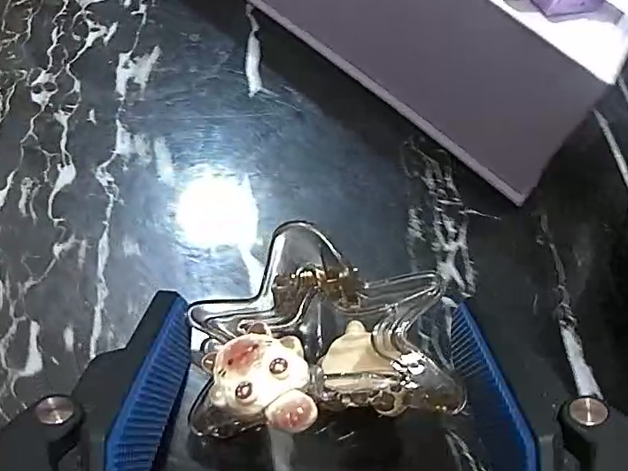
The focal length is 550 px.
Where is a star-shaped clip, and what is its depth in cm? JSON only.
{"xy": [320, 340], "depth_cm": 10.8}
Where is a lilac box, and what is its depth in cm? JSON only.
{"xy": [429, 28], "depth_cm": 16.2}
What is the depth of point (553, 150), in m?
0.156
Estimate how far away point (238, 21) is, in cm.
19.9
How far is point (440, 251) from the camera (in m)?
0.161
